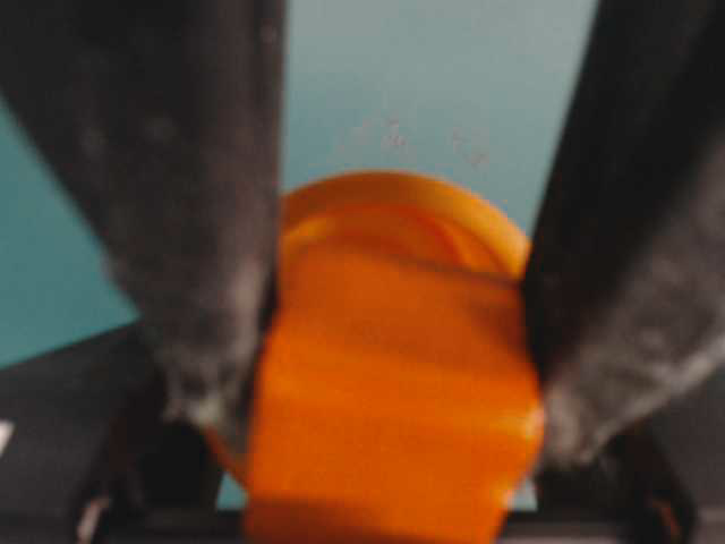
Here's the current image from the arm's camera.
does the spot at pixel [580, 22] sit closer to the lens than the spot at pixel [43, 501] does
Return a boolean. -> False
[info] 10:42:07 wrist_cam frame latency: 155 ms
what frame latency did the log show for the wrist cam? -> it was 155 ms
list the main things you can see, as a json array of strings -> ["two dark gripper fingers", "orange blocky object", "round orange object", "teal surface"]
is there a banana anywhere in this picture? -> no, there's no banana in view.
How far does the spot at [391, 387] lie from the point of view of this shot (cm)? Reply in plain English. -> Around 5.4 centimetres.
The spot at [391, 387] from the spot at pixel [580, 22], distance (cm)? Reply in plain English. -> 24.7 centimetres or so.
Depth estimate for the spot at pixel [71, 296], please. Give it in cm. Reply in plain English. -> The spot at pixel [71, 296] sits about 25.4 centimetres away.
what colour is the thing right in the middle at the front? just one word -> orange
